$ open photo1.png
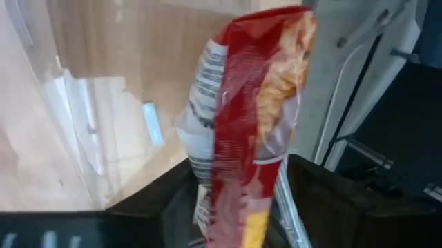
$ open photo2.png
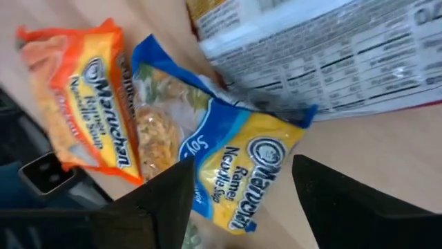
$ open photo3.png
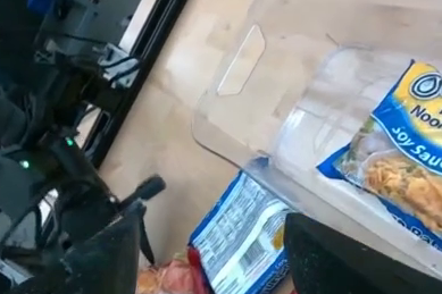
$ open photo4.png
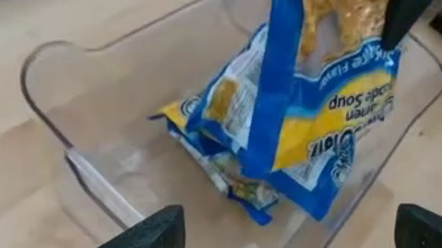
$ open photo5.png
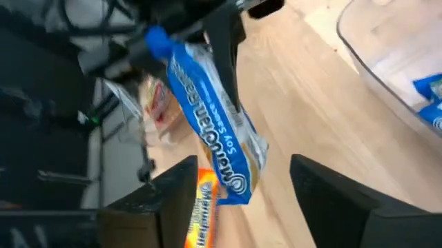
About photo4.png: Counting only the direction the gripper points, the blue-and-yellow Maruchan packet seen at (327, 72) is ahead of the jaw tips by 0.136 m.
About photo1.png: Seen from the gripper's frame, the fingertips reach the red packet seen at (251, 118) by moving 0.000 m to the right, 0.031 m up and 0.022 m back.
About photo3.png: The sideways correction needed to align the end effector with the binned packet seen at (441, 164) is 0.163 m to the right.
